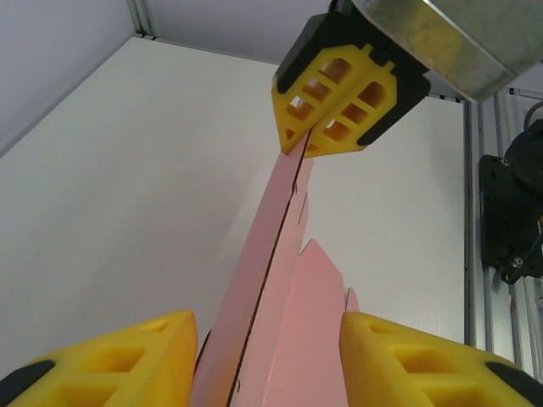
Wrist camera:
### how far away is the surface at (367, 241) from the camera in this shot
Roughly 44.6 centimetres.

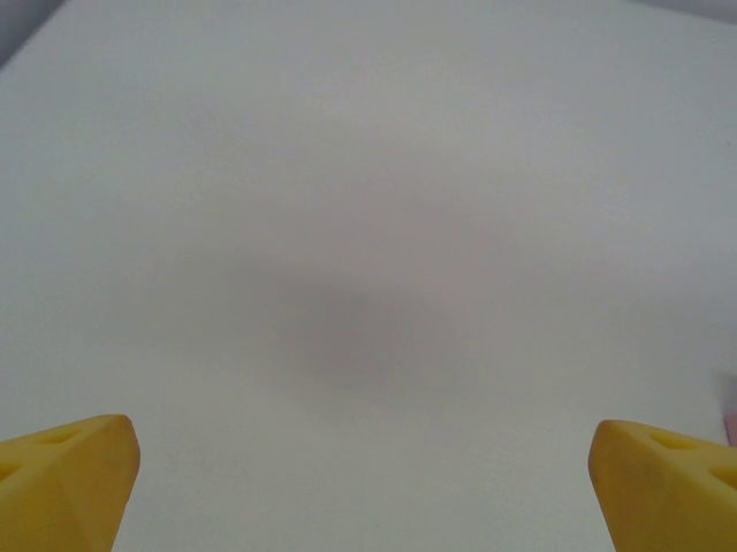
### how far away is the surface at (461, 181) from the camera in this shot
Roughly 32.7 centimetres.

